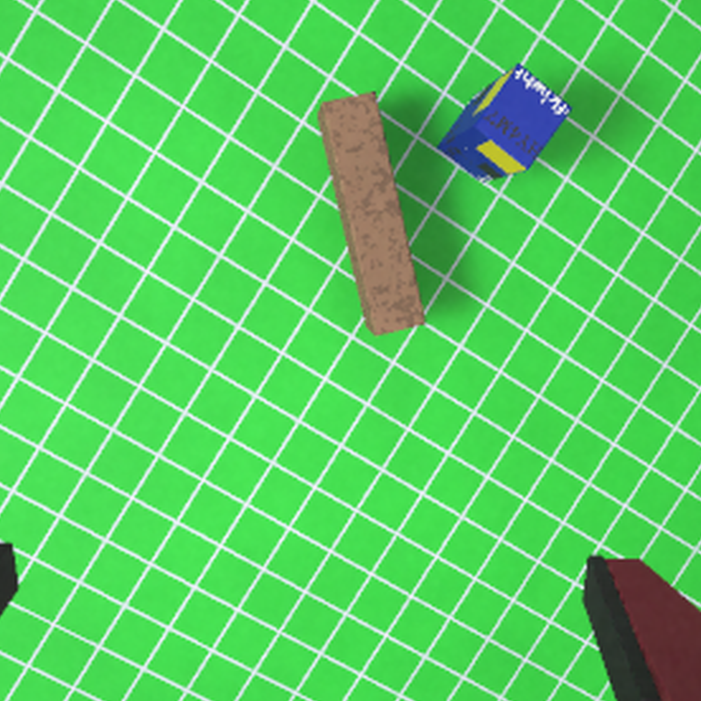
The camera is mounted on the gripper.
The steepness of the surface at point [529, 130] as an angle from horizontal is 0°.
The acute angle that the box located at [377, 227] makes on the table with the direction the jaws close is 76°.
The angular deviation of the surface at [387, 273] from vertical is 90°.
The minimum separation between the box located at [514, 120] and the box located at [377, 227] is 2.4 cm.
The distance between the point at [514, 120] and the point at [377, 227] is 6.3 cm.
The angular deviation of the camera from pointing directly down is 9°.
